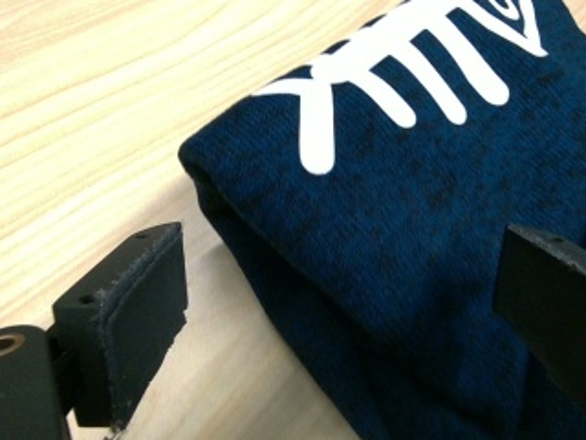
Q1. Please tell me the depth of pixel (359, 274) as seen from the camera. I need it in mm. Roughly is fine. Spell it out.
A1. one hundred three millimetres

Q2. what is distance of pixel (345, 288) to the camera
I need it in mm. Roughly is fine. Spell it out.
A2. one hundred three millimetres

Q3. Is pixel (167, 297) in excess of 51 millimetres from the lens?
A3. yep

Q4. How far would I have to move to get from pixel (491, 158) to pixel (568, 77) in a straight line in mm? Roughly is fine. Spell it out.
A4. forty-five millimetres

